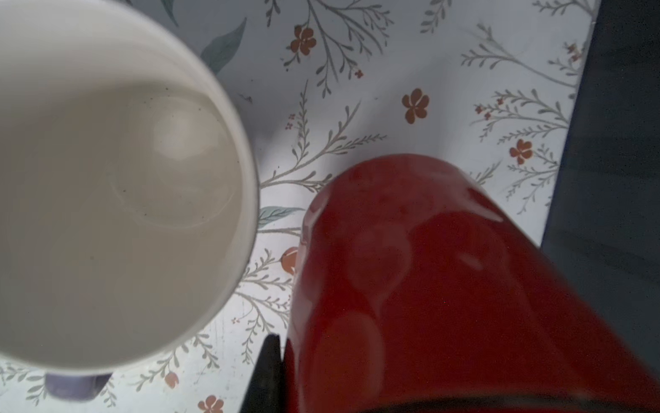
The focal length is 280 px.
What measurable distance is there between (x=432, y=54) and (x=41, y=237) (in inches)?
7.61

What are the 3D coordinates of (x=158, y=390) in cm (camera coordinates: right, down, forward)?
(-10.6, 10.6, 16.8)

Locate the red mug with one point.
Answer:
(428, 293)

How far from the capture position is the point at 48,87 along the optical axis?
81 mm

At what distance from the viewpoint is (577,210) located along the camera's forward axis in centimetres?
23.8

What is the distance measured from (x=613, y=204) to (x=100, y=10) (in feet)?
0.951

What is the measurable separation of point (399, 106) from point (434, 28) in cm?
4.2

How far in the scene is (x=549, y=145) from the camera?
191 millimetres

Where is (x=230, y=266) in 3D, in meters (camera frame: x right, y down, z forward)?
(-0.028, 0.016, 0.077)

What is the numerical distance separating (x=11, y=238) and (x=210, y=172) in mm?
81

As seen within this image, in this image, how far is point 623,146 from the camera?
0.213 m

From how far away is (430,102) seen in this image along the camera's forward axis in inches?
6.52

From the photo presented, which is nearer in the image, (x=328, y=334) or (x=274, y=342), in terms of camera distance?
(x=328, y=334)

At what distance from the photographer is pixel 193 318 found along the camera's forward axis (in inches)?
2.99

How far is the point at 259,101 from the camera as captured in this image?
0.143 metres

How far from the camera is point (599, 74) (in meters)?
0.227

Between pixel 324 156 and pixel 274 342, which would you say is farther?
pixel 324 156

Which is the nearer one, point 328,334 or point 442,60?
point 328,334
